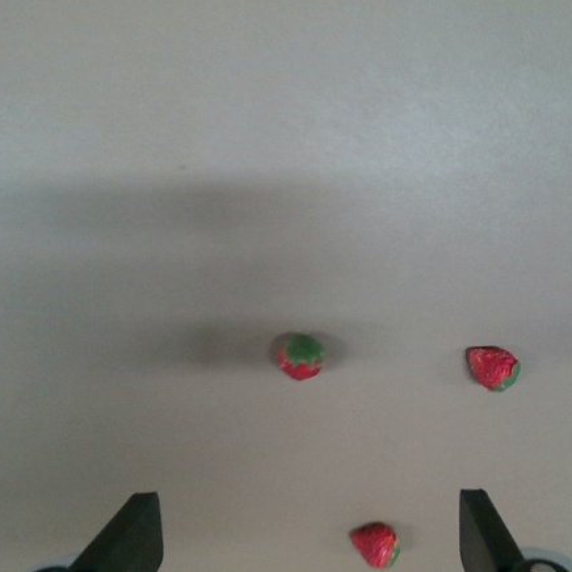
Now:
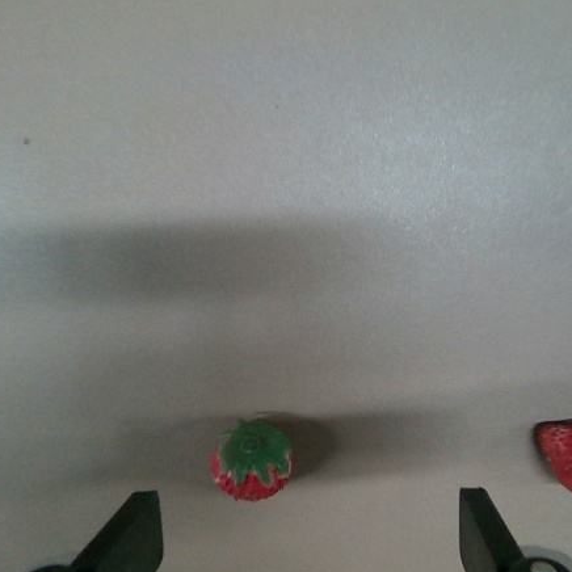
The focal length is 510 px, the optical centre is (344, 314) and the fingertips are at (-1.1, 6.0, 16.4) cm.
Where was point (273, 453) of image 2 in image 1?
[315, 351]
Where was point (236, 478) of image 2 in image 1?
[294, 364]
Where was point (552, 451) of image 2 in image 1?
[474, 362]
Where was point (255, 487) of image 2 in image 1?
[303, 370]
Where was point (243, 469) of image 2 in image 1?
[298, 359]
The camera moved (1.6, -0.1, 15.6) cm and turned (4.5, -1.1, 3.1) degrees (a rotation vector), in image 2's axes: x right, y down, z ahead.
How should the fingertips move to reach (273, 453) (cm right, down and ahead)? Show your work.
In image 1: (315, 351)
Lens distortion: small
Corrected for the turn = (315, 351) rotated by (-4.5, 1.1, -3.1) degrees = (328, 393)
Disparity in y = 393 - 453 = -60 px
Pixels from centre = 393 - 314 = 79 px
Depth = (focal length × move down - pixels from centre × move ahead) / disparity = (510 × (-0.1) - 79 × 15.6) / (-60) = (-51 - 1232.4) / (-60) = -1283.4 / (-60) = 21.4 cm
Right of the camera = (x - centre x) × depth / focal length = (273 - 344) × 21.4 / 510 = -3.0 cm
Down from the camera = (y - centre y) × depth / focal length = (453 - 314) × 21.4 / 510 = 5.8 cm
From the fingertips = (right, down, depth) - fingertips = (-3.0, 5.8, 21.4) - (-1.1, 6.0, 16.4) = (-1.9, -0.2, 5.0) cm
Between the fingers? no
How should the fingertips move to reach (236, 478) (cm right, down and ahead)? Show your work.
In image 1: (294, 364)
Lens distortion: small
Corrected for the turn = (294, 364) rotated by (-4.5, 1.1, -3.1) degrees = (307, 407)
Disparity in x = 307 - 236 = 71 px
Pixels from centre = 307 - 344 = -37 px
Depth = (focal length × move right - pixels from centre × move ahead) / disparity = (510 × 1.6 - (-37) × 15.6) / 71 = (816 - (-577.2)) / 71 = 1393.2 / 71 = 19.6 cm
Right of the camera = (x - centre x) × depth / focal length = (236 - 344) × 19.6 / 510 = -4.2 cm
Down from the camera = (y - centre y) × depth / focal length = (478 - 314) × 19.6 / 510 = 6.3 cm
From the fingertips = (right, down, depth) - fingertips = (-4.2, 6.3, 19.6) - (-1.1, 6.0, 16.4) = (-3.1, 0.3, 3.2) cm
Between the fingers? no
